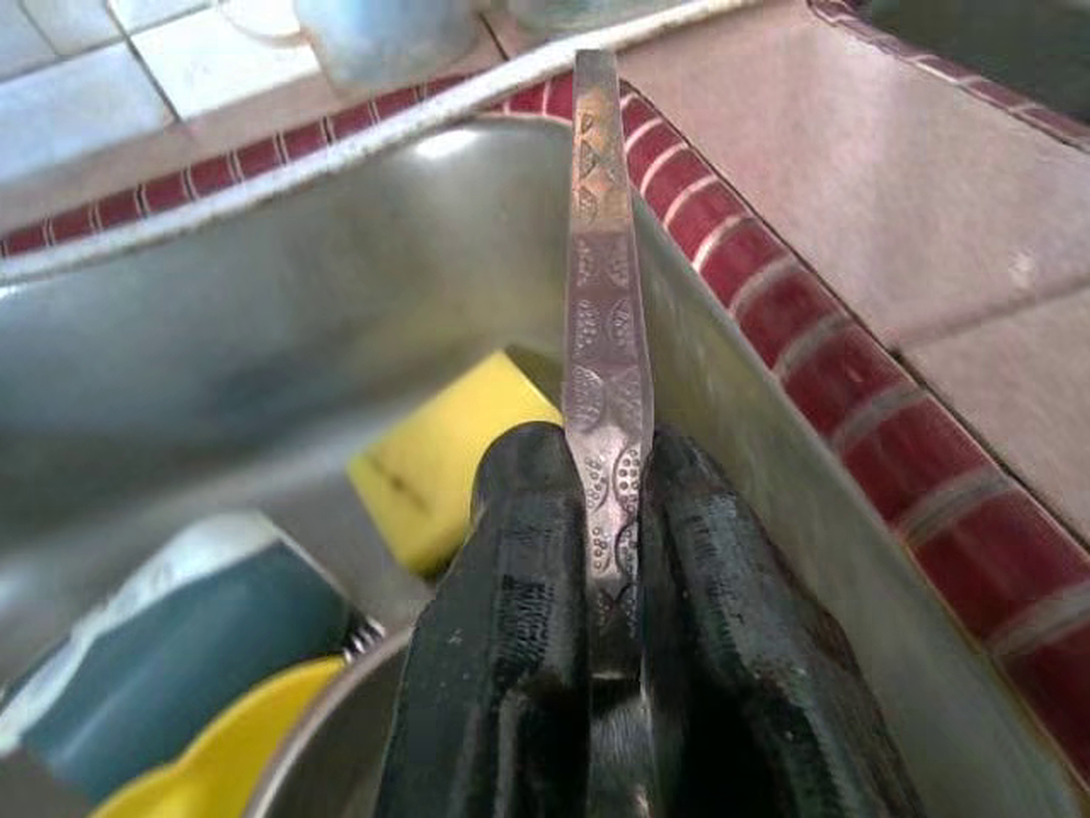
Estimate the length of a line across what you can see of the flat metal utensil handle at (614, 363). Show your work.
Actual span: about 1.2 cm
Opposite edges: (566, 363), (649, 363)
Apparent span = 649 - 566 = 83 px
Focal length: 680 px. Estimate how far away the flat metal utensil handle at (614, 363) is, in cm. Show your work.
Distance = focal length * actual span / apparent span = 680 * 1.2 / 83 = 9.8 cm
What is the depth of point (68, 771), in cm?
20.7
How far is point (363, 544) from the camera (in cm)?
29.8
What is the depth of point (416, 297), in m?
0.293
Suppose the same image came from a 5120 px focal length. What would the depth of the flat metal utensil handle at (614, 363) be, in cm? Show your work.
Distance = focal length * actual span / apparent span = 5120 * 1.2 / 83 = 74.0 cm
